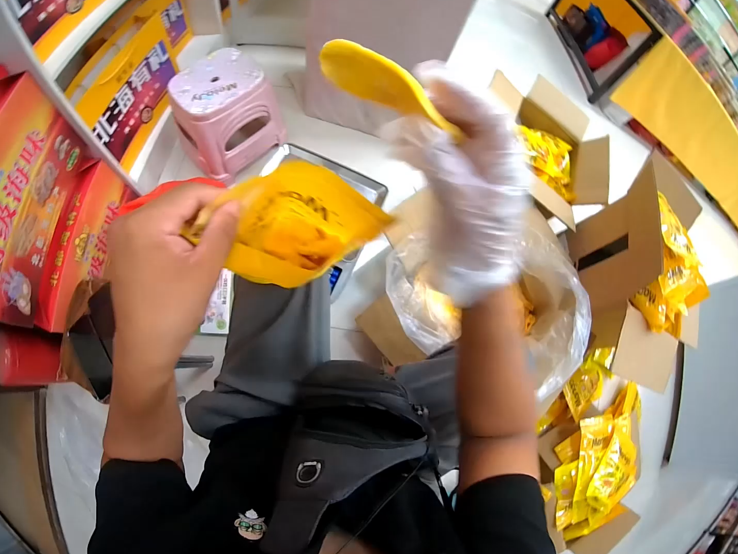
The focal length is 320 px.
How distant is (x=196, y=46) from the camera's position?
2.773ft

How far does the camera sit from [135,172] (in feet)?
2.29

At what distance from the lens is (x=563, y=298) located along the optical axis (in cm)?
77.1

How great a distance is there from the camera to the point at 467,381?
10.85 inches

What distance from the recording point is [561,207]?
79.0cm

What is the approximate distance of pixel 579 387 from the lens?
2.757ft

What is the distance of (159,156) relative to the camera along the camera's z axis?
2.600 feet

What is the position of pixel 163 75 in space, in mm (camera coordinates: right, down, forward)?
(-615, -609, 668)

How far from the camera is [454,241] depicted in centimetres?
19.3

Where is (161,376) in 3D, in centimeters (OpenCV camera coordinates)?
(-13.2, 6.4, 16.6)

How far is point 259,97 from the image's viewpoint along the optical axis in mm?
688

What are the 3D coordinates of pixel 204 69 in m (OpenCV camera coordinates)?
(-0.430, -0.547, 0.628)
